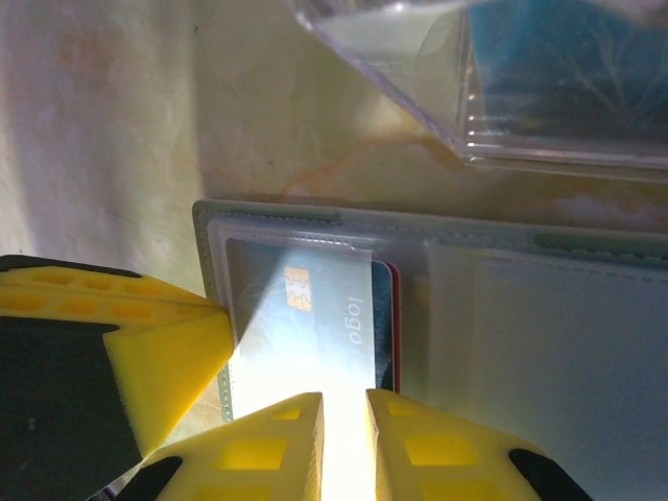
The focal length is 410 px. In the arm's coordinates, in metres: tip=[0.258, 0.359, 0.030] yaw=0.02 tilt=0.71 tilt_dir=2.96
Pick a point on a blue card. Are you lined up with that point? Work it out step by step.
Blue card: pixel (312, 314)
Spot straight below the gripper: (366, 392)
Gap right in the picture ≈ -0.015 m
Gap up in the picture ≈ 0.017 m
Picture right, in the arm's axes = (cos(yaw), sin(yaw)) = (cos(0.02), sin(0.02)) = (1.000, 0.020)
Picture up, in the arm's axes = (-sin(yaw), cos(yaw)) = (-0.020, 1.000)
Move = gap right × picture right + gap up × picture up = -0.015 × (1.000, 0.020) + 0.017 × (-0.020, 1.000) = (-0.015, 0.017) m
Target = tip + move = (0.258, 0.359) + (-0.015, 0.017) = (0.243, 0.376) m
Length of the move = √((-0.015)² + 0.017²) = 0.023 m
Lined up (within 0.02 m)? 0.023 ≥ 0.02, so no
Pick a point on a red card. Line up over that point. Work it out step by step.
Red card: pixel (395, 325)
Spot straight below the gripper: (366, 392)
Gap right in the picture ≈ 0.008 m
Gap up in the picture ≈ 0.021 m
Picture right, in the arm's axes = (cos(yaw), sin(yaw)) = (cos(0.02), sin(0.02)) = (1.000, 0.020)
Picture up, in the arm's axes = (-sin(yaw), cos(yaw)) = (-0.020, 1.000)
Move = gap right × picture right + gap up × picture up = 0.008 × (1.000, 0.020) + 0.021 × (-0.020, 1.000) = (0.008, 0.021) m
Target = tip + move = (0.258, 0.359) + (0.008, 0.021) = (0.266, 0.380) m
Length of the move = √(0.008² + 0.021²) = 0.022 m
Lined up to begin with (within 0.02 m)? 0.022 ≥ 0.02, so no
